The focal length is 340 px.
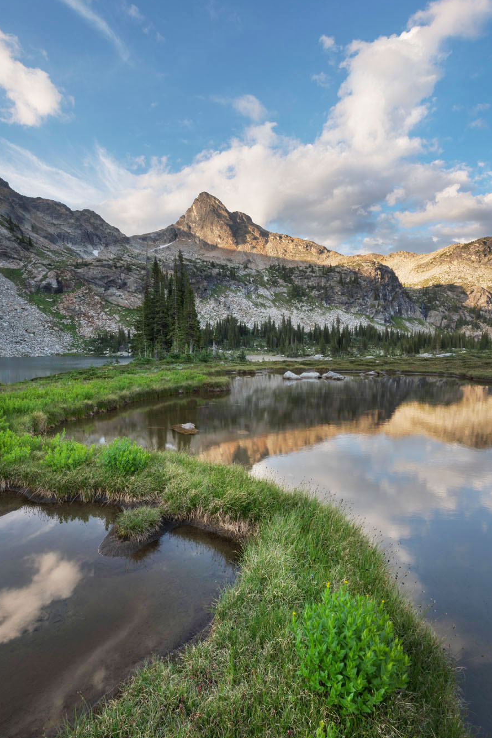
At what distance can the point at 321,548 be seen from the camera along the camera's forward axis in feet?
24.2

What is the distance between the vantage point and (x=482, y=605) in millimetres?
6838

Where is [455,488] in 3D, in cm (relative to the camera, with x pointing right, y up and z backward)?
(856, -494, -1349)

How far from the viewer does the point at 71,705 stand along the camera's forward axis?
13.9 ft

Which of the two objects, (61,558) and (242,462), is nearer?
(61,558)

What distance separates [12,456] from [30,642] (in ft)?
25.8

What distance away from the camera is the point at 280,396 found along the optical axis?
3848 centimetres

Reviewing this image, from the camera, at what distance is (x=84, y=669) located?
4782 millimetres

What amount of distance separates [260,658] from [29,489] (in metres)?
9.69

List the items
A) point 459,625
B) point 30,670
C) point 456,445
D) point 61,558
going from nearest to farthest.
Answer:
point 30,670, point 459,625, point 61,558, point 456,445

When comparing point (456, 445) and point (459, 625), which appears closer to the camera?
point (459, 625)

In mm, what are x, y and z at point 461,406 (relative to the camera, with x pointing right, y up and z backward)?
(21880, -4038, -33806)

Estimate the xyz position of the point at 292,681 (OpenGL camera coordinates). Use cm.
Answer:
(56, -378, -385)

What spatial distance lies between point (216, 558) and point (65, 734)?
4.40 meters

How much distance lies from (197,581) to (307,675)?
3.95 metres

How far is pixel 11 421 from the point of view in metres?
17.0

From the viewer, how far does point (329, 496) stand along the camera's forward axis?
12345mm

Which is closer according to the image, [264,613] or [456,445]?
[264,613]

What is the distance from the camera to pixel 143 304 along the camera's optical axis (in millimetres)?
74782

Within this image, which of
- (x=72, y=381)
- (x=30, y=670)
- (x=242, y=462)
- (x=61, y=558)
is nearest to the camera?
(x=30, y=670)

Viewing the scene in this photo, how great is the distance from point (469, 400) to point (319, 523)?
3756 cm

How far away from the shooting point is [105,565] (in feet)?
24.4

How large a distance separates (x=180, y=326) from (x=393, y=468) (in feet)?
203
